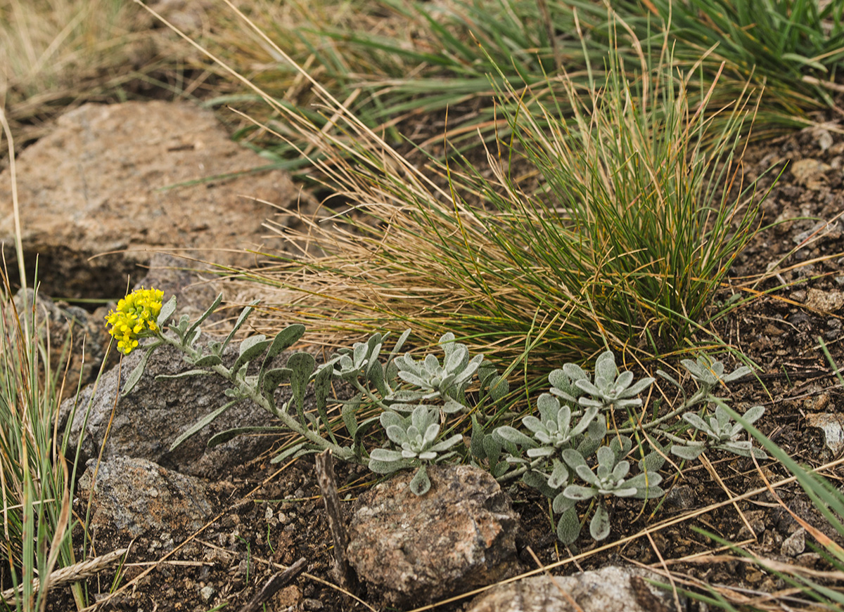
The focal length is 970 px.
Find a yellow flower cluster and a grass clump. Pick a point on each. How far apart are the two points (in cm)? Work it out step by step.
Yellow flower cluster: pixel (135, 317), depth ≈ 27.7 cm
Grass clump: pixel (541, 223), depth ≈ 31.3 cm
Gap across the image ≈ 12.4 cm
Depth gap = 31.3 − 27.7 = 3.6 cm
Total distance = √(gap across the image² + depth gap²) = √(12.4² + 3.6²) = 12.9 cm
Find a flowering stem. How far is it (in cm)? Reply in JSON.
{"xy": [266, 404], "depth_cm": 29.1}
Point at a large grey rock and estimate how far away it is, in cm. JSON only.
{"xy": [167, 417], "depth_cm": 32.5}
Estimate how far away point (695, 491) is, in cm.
29.2
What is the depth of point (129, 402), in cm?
32.3
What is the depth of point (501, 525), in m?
0.267
